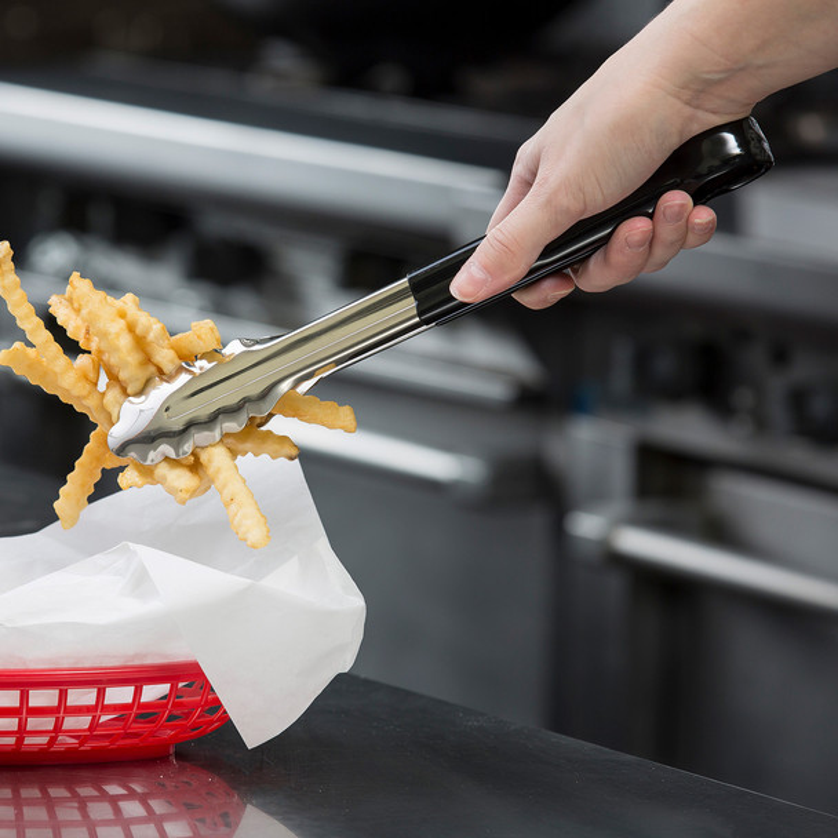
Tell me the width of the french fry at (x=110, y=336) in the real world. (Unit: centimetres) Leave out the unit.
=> 1.4
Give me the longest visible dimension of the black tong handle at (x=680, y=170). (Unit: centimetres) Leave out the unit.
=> 16.8
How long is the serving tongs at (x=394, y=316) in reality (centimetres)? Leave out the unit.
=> 29.6
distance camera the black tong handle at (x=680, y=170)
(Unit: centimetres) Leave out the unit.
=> 96.1
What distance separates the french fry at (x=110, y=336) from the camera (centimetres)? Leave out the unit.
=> 86.5
